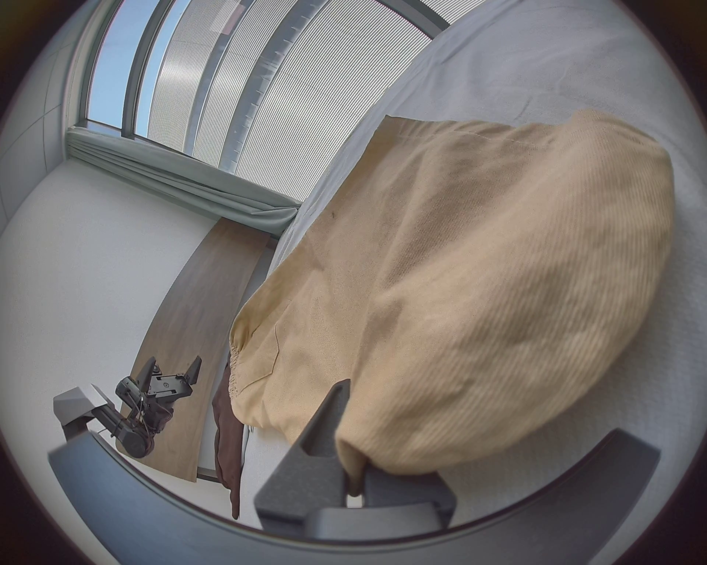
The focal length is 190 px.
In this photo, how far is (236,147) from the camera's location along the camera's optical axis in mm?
907

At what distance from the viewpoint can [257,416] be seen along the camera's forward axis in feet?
0.75

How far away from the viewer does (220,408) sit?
361 millimetres

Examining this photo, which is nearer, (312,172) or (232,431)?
(232,431)

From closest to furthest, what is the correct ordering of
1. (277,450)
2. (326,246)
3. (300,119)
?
(277,450)
(326,246)
(300,119)

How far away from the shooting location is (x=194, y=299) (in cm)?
82.2

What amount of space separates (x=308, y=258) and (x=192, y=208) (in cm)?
135.9

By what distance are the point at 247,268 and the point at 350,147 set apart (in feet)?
2.99

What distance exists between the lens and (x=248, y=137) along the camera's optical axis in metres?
0.87

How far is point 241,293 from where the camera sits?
3.225ft

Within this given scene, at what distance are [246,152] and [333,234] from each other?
116.5 centimetres

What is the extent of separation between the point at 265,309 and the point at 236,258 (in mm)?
936

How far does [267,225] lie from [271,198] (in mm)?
178

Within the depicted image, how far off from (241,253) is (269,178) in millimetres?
515

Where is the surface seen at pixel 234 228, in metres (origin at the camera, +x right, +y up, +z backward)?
(-0.810, 0.381, -1.170)

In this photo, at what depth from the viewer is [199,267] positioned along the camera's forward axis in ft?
3.01

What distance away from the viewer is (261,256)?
1.18 metres

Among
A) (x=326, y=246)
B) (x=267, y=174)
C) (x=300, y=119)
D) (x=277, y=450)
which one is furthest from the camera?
(x=267, y=174)

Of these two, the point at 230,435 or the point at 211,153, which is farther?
the point at 211,153

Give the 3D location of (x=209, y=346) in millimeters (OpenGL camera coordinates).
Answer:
(-678, -302, -757)

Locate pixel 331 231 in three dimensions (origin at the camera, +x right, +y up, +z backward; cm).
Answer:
(-2.9, 7.5, -27.3)

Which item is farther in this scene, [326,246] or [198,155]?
[198,155]

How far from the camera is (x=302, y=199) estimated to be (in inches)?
47.31
